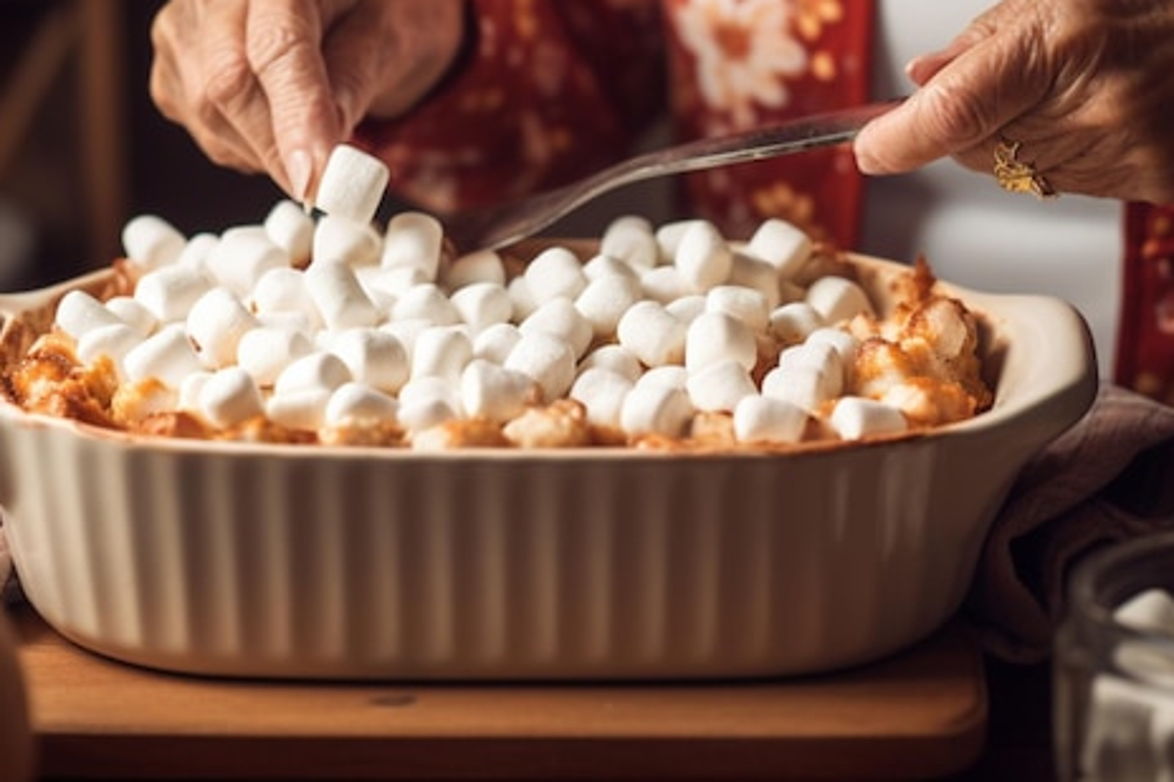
Q1. Say the depth of the metal utensil at x=654, y=165. Answer in inches.
A1. 45.1in.

Q2. i need the depth for the white ceramic baking dish at x=489, y=532
Answer in inches.
A2. 37.7in.

Q3. Along the viewing direction, how far away is the spot at x=977, y=575 (inches)?
A3. 40.8in.

